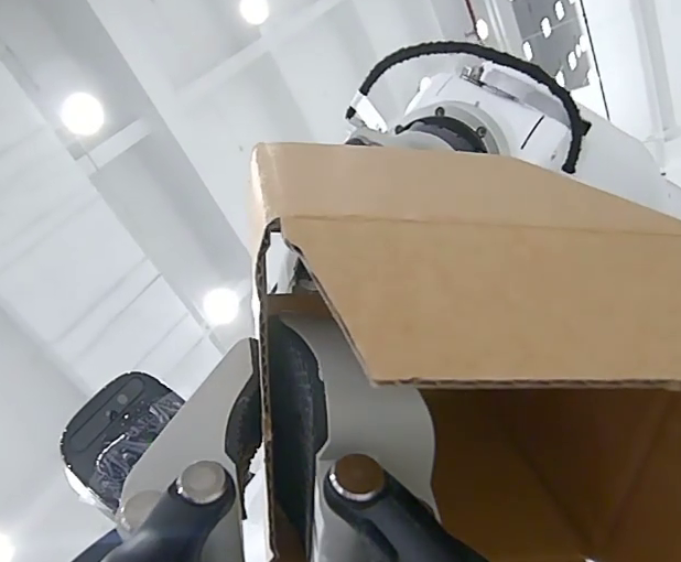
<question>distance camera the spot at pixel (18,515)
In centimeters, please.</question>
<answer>Approx. 326.2 centimeters</answer>
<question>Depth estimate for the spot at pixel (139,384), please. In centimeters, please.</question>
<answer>Approx. 58.8 centimeters</answer>
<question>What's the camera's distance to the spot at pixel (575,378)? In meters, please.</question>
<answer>Approx. 0.080 meters</answer>
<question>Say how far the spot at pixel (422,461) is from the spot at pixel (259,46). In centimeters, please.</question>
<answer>Approx. 497.2 centimeters</answer>
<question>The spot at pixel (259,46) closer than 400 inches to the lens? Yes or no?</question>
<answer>Yes</answer>
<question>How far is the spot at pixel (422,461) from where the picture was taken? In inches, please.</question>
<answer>Approx. 3.6 inches</answer>
